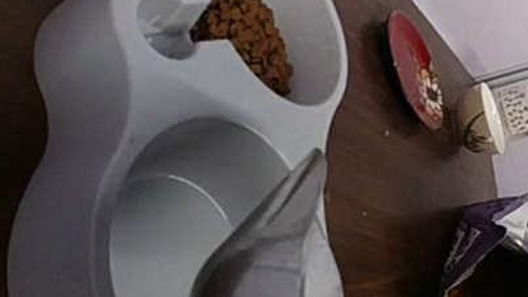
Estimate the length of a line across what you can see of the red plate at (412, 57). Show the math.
Actual size ≈ 15.7 cm
Opposite edges: (396, 11), (435, 129)
Apparent size = √((435 − 396)² + (129 − 11)²) = 124 px
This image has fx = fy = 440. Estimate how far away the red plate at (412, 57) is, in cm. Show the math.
Depth = focal length × actual size / apparent size = 440 × 15.7 / 124 = 55.7 cm
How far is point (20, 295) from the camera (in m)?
0.142
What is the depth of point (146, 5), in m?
0.173
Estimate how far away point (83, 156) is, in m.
0.151
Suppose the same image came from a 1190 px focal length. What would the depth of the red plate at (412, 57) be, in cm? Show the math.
Depth = focal length × actual size / apparent size = 1190 × 15.7 / 124 = 150.7 cm
